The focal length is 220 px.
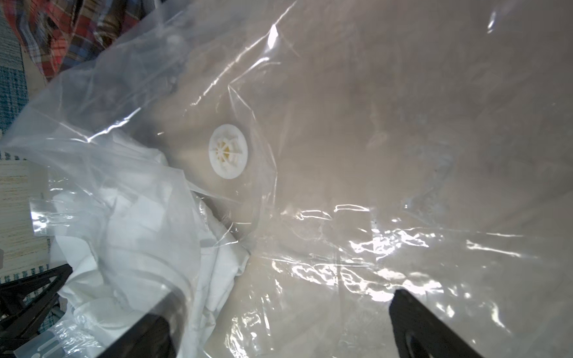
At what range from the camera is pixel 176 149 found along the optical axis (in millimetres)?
284

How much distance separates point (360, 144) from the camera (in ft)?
0.59

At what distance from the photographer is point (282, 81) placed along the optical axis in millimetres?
207

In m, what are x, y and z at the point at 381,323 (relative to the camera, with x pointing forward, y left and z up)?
(0.182, -0.081, -0.115)

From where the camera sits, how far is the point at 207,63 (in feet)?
0.81

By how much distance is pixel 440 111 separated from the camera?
0.15 meters

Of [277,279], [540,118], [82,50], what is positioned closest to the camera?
[540,118]

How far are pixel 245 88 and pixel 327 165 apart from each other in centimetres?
11.3

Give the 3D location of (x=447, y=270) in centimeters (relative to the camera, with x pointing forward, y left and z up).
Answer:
(15.8, -11.9, -6.3)

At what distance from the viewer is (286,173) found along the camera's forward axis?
21.3cm

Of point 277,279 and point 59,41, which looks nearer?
point 277,279

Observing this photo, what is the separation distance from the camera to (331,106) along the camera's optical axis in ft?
0.62

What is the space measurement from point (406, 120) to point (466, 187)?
0.196 ft

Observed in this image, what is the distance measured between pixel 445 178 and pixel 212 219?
0.750 ft

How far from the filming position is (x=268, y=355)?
240 millimetres

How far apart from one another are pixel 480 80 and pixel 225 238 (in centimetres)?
25.5

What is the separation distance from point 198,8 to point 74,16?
0.14 meters

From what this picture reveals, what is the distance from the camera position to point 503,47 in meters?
0.14

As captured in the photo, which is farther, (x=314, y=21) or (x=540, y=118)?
(x=314, y=21)

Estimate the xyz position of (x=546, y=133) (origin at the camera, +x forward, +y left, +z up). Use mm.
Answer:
(130, -157, 26)

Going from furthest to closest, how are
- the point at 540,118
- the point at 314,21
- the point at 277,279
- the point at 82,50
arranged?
the point at 82,50 → the point at 277,279 → the point at 314,21 → the point at 540,118

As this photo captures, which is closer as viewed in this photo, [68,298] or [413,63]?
[413,63]

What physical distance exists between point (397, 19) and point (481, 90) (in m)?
0.07
